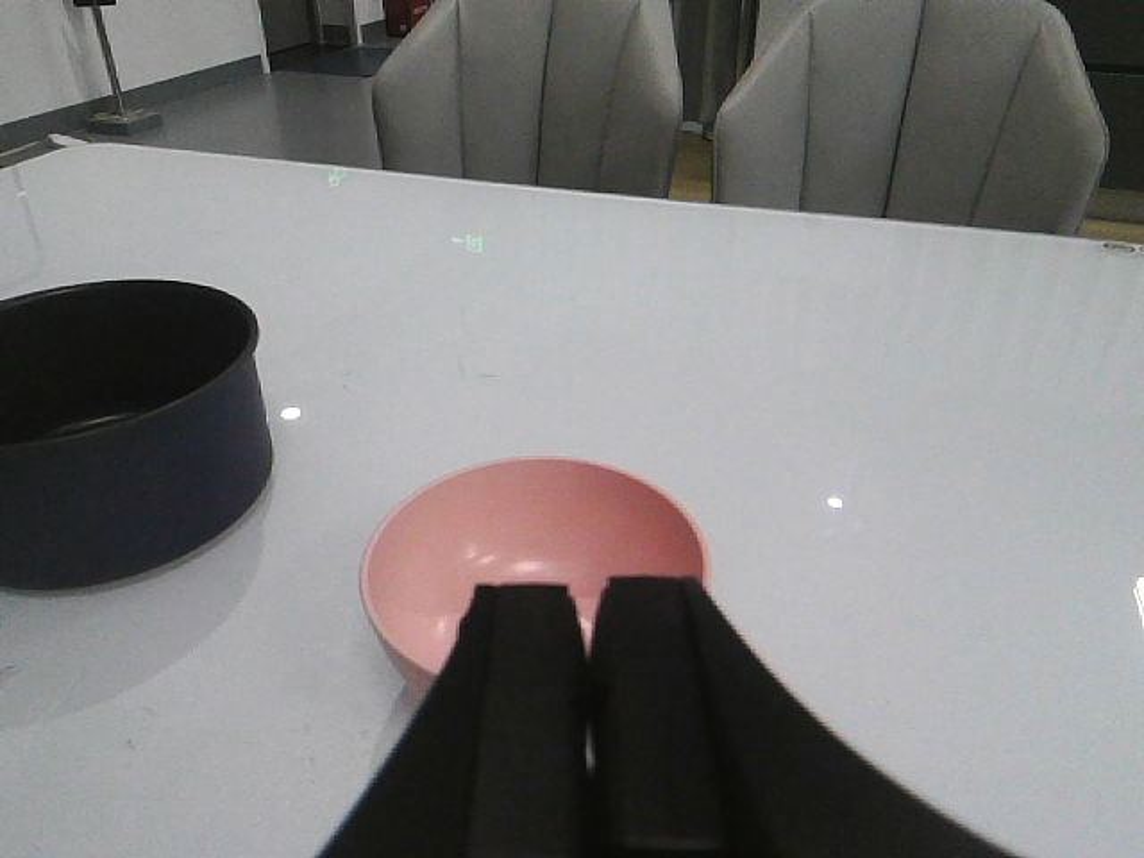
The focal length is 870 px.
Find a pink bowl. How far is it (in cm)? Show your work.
Pixel: (574, 522)
Edges: (365, 602), (680, 506)
Span in the image = sqrt((680 - 365)**2 + (602 - 506)**2) = 329 px
True span ~ 14.1 cm
Depth = focal length * true span / span in the image = 870 * 14.1 / 329 = 37.3 cm
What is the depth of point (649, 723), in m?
0.09
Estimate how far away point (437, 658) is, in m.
0.36
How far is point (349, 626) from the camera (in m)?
0.39
